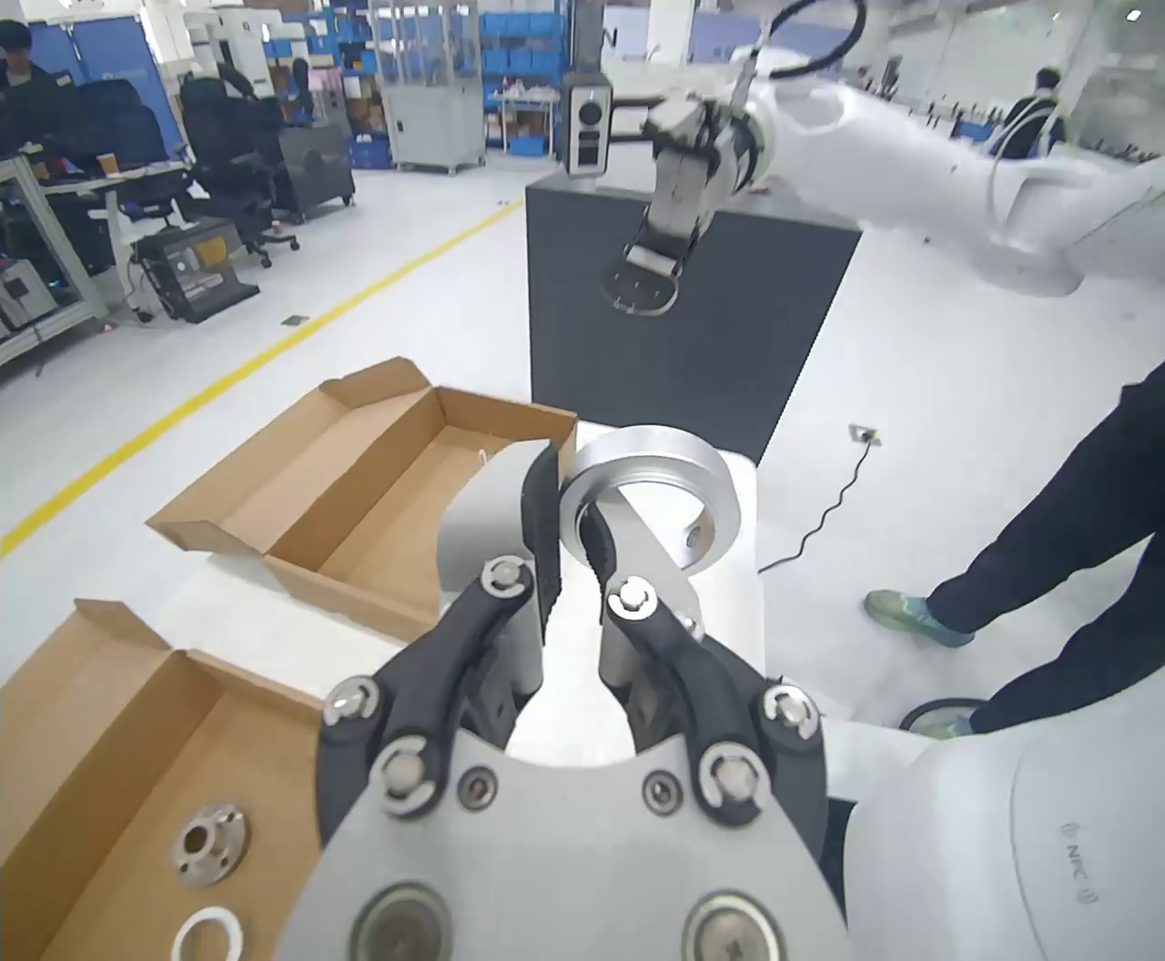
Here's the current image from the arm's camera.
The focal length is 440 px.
Q1. Tell me if the metal flange at <209, 843> would slide into a 5 in opening without touching the sides. True or false?
A1. True

Q2. Tell me how far into the scene the metal flange at <209, 843> sits, measured from the camera. Use inches. Answer in a sentence.
A2. I'd say 11.1 in.

